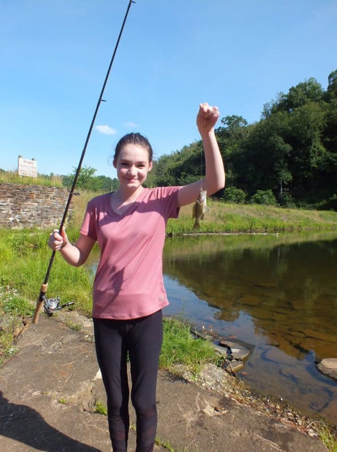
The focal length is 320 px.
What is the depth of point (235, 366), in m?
4.98
